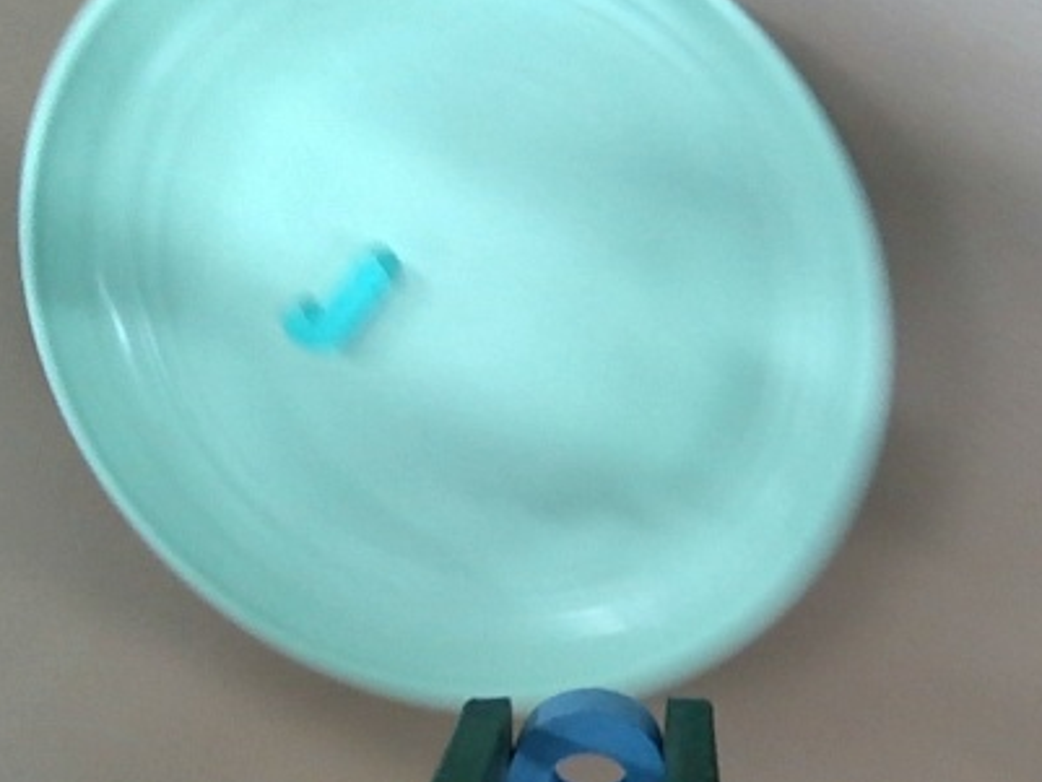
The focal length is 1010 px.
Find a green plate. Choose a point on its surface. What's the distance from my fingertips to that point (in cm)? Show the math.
Where the fingertips would meet: at (584, 755), depth ≈ 16.4 cm
Green plate: at (578, 453), depth ≈ 25.5 cm
Ahead = object depth − fingertip depth = 25.5 − 16.4 = 9.1 cm
Right of the fingertips ≈ -0.7 cm
Down from the fingertips ≈ -4.2 cm
Distance = √(ahead² + right² + down²) = √(9.1² + (-0.7)² + (-4.2)²) = 10.0 cm
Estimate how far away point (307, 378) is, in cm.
25.8
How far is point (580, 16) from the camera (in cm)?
21.2
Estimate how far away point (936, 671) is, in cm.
26.9
